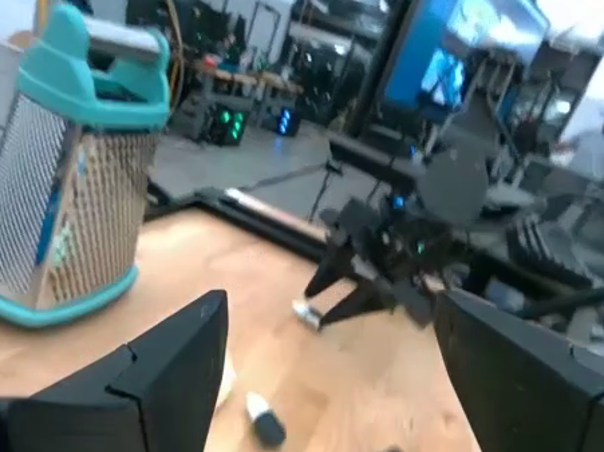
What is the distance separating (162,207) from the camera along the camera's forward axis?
26.33 inches

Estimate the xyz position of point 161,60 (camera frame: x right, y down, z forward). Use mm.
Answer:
(-126, -147, 383)

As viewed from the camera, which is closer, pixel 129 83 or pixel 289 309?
pixel 129 83

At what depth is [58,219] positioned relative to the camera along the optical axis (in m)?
0.333

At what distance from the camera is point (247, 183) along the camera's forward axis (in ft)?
13.158

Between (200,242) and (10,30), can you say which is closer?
(200,242)

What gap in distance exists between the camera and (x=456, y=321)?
96 millimetres

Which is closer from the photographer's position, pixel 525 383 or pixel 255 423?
pixel 525 383

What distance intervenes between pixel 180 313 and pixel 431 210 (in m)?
0.365

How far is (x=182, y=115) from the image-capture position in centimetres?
485.4

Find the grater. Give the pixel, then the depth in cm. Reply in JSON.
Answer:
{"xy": [66, 171], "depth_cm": 32.1}

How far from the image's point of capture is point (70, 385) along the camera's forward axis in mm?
60

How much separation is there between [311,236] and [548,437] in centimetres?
70.2

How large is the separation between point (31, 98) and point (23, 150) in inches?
1.59

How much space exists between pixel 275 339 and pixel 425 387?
17.8cm

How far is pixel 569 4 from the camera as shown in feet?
12.798

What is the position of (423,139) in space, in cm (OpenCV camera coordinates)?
(33.7, -23.9, 121.2)

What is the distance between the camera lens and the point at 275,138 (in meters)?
6.127
